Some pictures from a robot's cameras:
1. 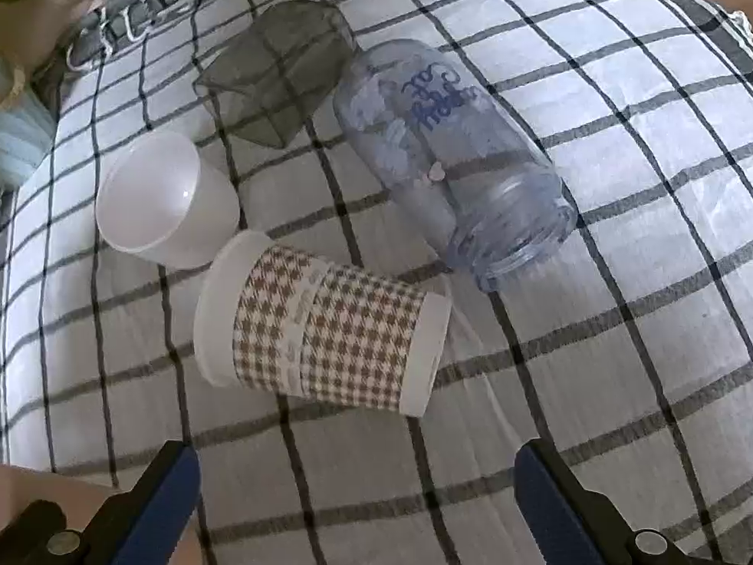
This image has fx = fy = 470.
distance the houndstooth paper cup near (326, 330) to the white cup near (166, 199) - 0.113 m.
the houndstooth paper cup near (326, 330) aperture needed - 0.055 m.
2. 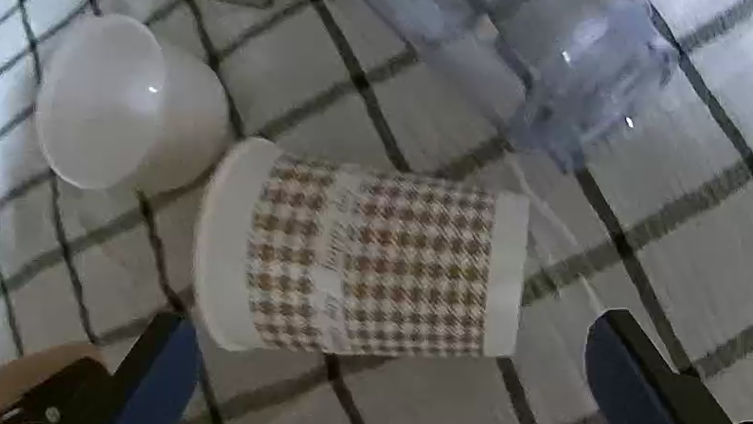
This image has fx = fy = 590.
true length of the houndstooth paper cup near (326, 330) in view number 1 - 0.095 m.
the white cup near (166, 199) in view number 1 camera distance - 0.215 m.
